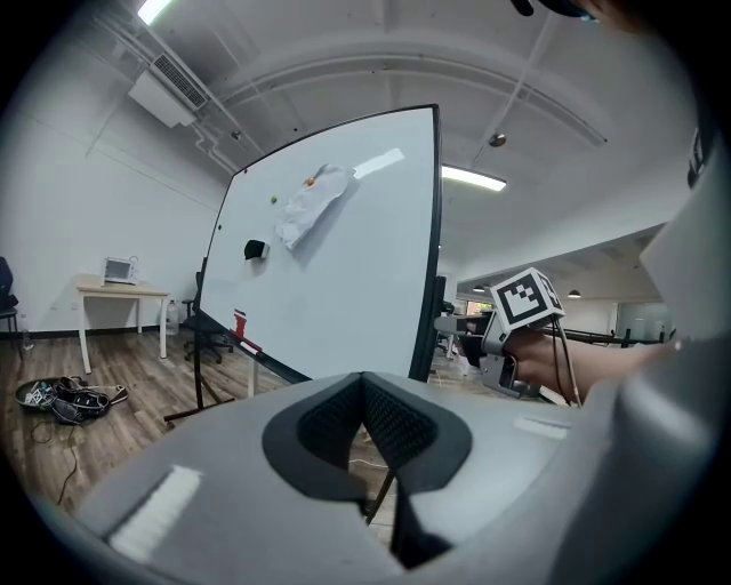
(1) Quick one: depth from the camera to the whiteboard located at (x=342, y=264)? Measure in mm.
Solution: 419 millimeters
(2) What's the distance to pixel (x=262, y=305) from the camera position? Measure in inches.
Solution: 21.0 inches
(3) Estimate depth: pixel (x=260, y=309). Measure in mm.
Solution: 534 millimeters
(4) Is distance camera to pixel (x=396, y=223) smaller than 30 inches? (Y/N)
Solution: Y
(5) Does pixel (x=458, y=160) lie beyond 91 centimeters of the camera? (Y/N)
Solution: Y
